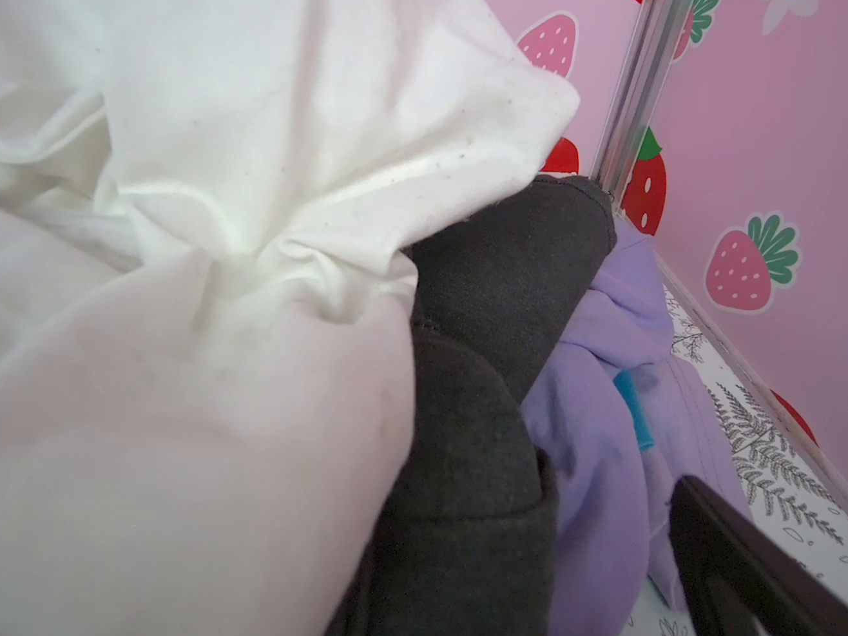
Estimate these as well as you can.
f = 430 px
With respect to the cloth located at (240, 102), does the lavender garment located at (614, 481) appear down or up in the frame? Down
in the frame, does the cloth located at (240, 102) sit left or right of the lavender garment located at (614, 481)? Left
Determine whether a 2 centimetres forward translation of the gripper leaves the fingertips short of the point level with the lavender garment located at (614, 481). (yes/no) Yes
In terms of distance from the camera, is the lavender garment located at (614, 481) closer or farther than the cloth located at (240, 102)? Farther
